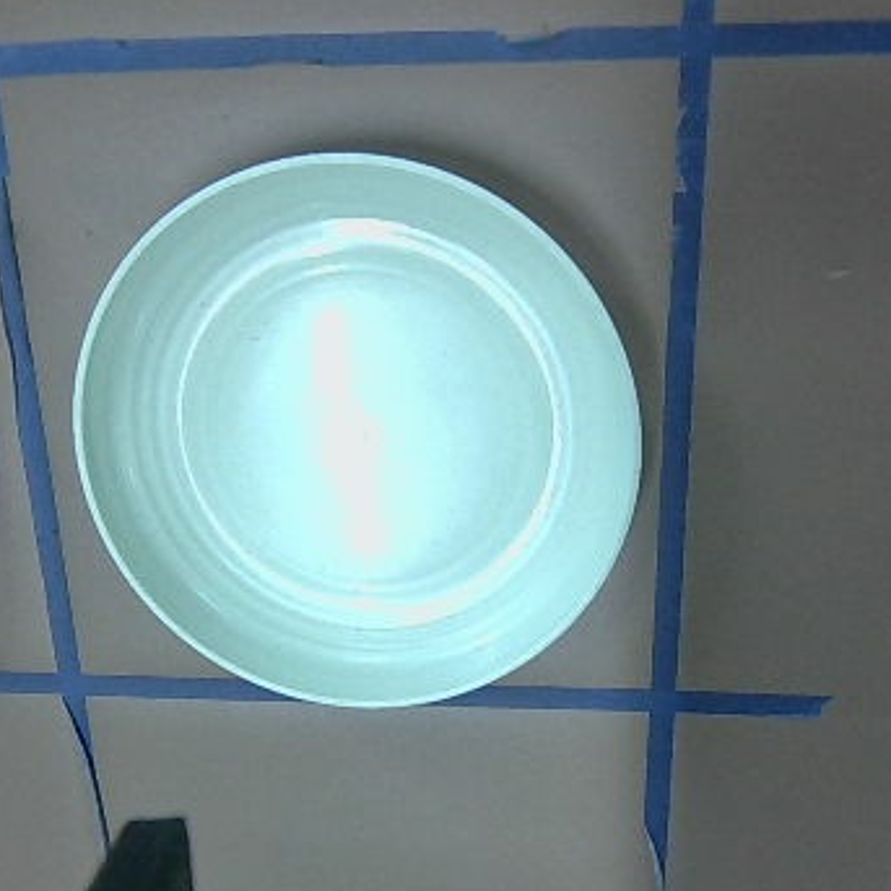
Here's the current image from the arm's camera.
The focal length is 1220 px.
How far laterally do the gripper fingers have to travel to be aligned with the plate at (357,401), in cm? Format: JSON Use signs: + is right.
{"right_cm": -5.7}
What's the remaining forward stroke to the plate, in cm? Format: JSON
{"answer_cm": 28.1}
